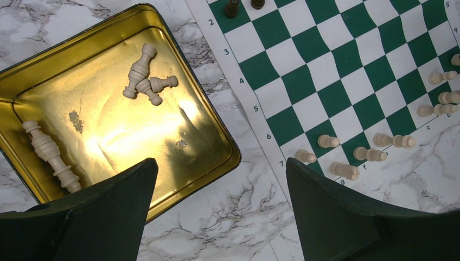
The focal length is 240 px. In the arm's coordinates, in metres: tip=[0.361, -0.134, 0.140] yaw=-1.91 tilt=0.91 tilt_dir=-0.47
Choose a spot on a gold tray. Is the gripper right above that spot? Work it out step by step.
Gold tray: at (109, 130)
Where the gripper would land: (207, 153)
Error right in the picture ≈ -0.104 m
Error up in the picture ≈ 0.025 m
Picture right, in the arm's axes = (cos(yaw), sin(yaw)) = (cos(-1.91), sin(-1.91)) = (-0.333, -0.943)
Picture up, in the arm's axes = (-sin(yaw), cos(yaw)) = (0.943, -0.333)
Move = error right · picture right + error up · picture up = -0.104 · (-0.333, -0.943) + 0.025 · (0.943, -0.333) = (0.058, 0.090) m
Target = tip + move = (0.361, -0.134) + (0.058, 0.090) = (0.419, -0.044) m
Distance to move = √(0.058² + 0.090²) = 0.107 m
Lined up (within 0.02 m)? 0.107 ≥ 0.02, so no
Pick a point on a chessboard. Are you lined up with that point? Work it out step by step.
Chessboard: at (328, 62)
Where the gripper would land: (207, 153)
Error right in the picture ≈ 0.149 m
Error up in the picture ≈ 0.111 m
Picture right, in the arm's axes = (cos(yaw), sin(yaw)) = (cos(-1.91), sin(-1.91)) = (-0.333, -0.943)
Picture up, in the arm's axes = (-sin(yaw), cos(yaw)) = (0.943, -0.333)
Move = error right · picture right + error up · picture up = 0.149 · (-0.333, -0.943) + 0.111 · (0.943, -0.333) = (0.055, -0.177) m
Target = tip + move = (0.361, -0.134) + (0.055, -0.177) = (0.416, -0.311) m
Distance to move = √(0.055² + (-0.177)²) = 0.185 m
Lined up (within 0.02 m)? 0.185 ≥ 0.02, so no
